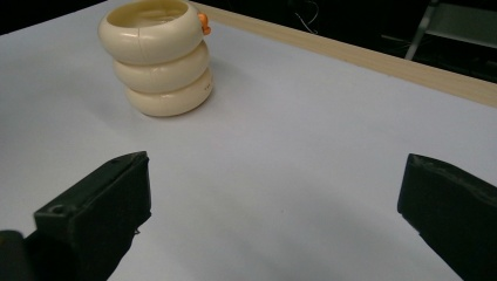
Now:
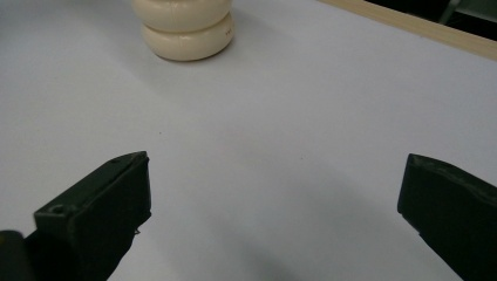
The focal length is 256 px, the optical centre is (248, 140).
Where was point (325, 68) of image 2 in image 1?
[301, 114]
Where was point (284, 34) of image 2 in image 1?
[261, 81]
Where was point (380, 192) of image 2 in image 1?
[357, 240]
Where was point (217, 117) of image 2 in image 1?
[200, 172]
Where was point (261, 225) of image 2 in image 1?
out of view
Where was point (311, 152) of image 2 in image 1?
[290, 203]
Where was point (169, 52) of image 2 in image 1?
[152, 109]
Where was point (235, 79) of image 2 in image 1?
[216, 130]
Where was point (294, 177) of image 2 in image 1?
[276, 230]
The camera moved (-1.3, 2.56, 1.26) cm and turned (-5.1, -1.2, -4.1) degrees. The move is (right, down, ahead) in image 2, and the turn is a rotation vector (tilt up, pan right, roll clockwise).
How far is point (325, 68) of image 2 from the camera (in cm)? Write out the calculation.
Match in image 1: (301, 114)
Lens distortion: small
Without the rotation = (301, 114) rotated by (5.1, 1.2, 4.1) degrees = (310, 95)
Parallax in y = 95 − 68 = 27 px
Pixels from centre = 95 − 140 = -45 px
Depth = (focal length × move down − pixels from centre × move ahead) / parallax = (256 × 2.56 − (-45) × 1.26) / 27 = (655.36 − (-56.7)) / 27 = 712.06 / 27 = 26.4 cm
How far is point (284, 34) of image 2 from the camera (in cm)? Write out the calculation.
Match in image 1: (261, 81)
Lens distortion: small
Without the rotation = (261, 81) rotated by (5.1, 1.2, 4.1) degrees = (272, 58)
Parallax in y = 58 − 34 = 24 px
Pixels from centre = 58 − 140 = -82 px
Depth = (focal length × move down − pixels from centre × move ahead) / parallax = (256 × 2.56 − (-82) × 1.26) / 24 = (655.36 − (-103.32)) / 24 = 758.68 / 24 = 31.6 cm
